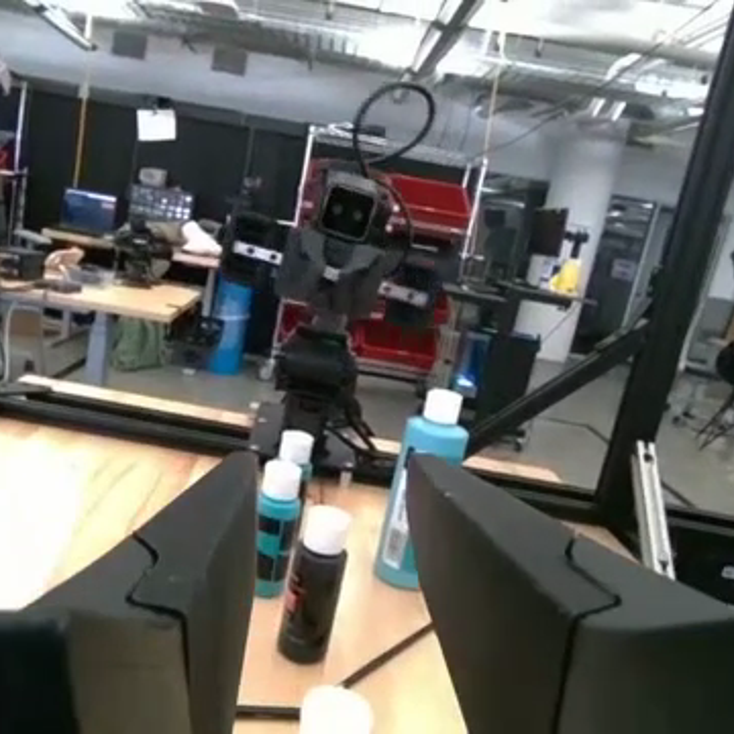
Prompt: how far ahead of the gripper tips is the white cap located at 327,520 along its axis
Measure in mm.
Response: 262 mm

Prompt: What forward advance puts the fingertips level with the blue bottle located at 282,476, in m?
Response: 0.334 m

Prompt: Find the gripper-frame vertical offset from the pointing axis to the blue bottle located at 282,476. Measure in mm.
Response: down 181 mm

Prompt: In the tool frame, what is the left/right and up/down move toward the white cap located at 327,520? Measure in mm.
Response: right 21 mm, down 174 mm

